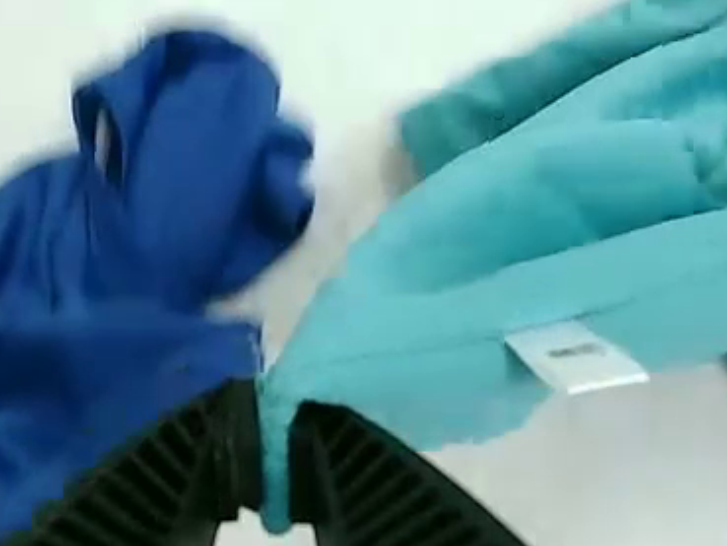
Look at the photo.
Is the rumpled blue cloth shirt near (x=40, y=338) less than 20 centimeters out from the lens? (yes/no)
no
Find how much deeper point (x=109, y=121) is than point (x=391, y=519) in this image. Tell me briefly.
21.2 centimeters, approximately.
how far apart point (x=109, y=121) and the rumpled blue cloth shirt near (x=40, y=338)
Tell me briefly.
They're about 8.1 centimeters apart.
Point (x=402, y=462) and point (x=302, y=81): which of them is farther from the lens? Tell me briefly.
Point (x=302, y=81) lies farther out.
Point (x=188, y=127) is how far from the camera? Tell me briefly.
I'd estimate 31.4 centimeters.
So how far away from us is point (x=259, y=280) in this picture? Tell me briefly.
That's 33.1 centimeters.
